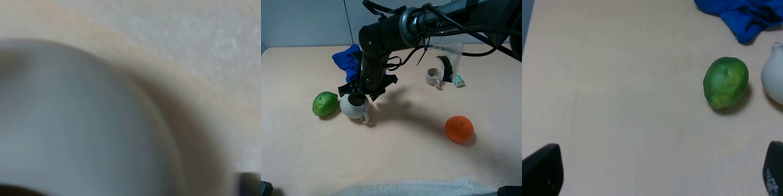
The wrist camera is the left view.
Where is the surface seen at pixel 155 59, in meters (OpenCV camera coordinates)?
(0.008, -0.012, 0.143)

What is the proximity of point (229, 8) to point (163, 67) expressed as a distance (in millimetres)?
27

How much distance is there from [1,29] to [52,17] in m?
0.017

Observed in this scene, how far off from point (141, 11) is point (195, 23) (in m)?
0.017

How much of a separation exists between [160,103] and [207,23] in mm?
29

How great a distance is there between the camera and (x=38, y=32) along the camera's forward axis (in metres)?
0.148

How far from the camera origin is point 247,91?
139 mm

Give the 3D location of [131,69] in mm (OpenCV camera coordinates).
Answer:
(0, -9, 145)

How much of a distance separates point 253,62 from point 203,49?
1.5 cm

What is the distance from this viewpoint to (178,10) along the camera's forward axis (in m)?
0.138

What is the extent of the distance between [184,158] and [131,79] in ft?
0.100

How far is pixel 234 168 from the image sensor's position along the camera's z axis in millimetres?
145

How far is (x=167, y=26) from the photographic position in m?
0.140

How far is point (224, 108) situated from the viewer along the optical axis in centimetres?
14.1

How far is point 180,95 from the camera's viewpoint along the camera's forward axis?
143mm

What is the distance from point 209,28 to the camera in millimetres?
137

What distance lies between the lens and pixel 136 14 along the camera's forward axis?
141 mm

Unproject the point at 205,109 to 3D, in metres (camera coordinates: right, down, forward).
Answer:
(0.023, 0.004, 0.143)
